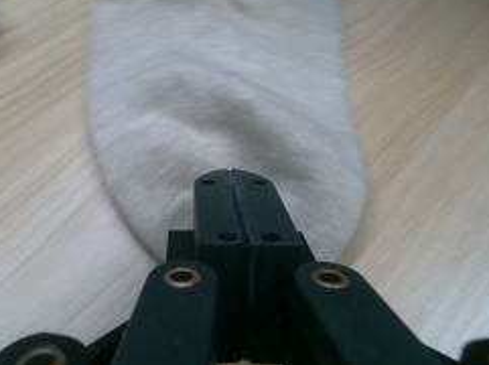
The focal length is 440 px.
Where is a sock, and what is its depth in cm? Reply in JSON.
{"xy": [224, 82], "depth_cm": 13.3}
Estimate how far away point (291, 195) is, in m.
0.10
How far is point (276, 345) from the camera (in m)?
0.08
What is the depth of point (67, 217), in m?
0.12
